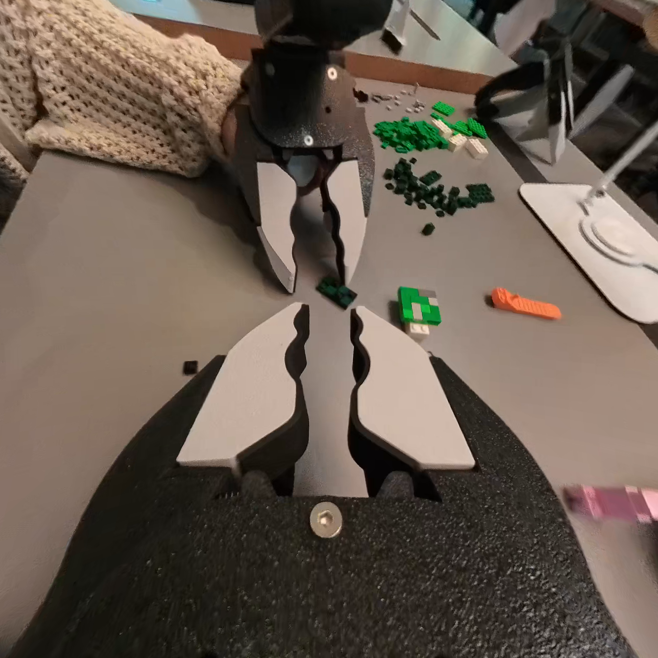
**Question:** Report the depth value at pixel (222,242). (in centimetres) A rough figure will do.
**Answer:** Roughly 24 centimetres.

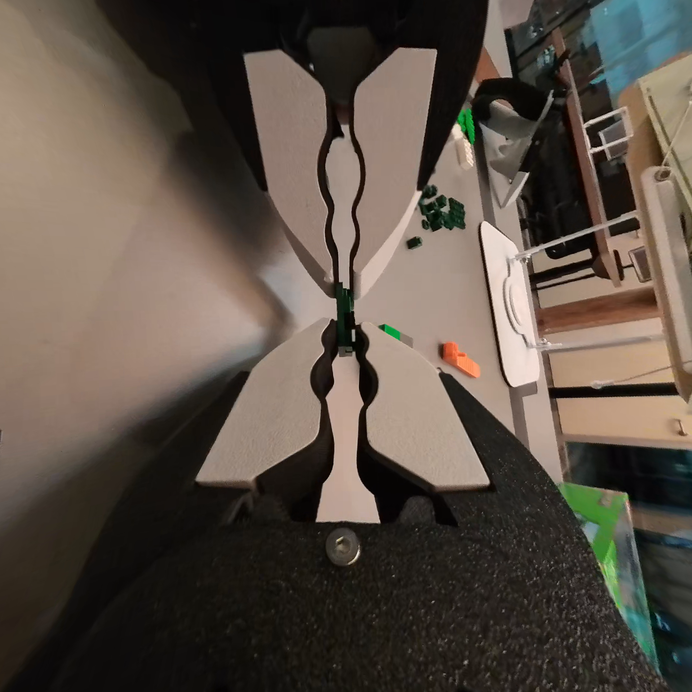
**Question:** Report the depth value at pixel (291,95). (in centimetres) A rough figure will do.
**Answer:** Roughly 10 centimetres.

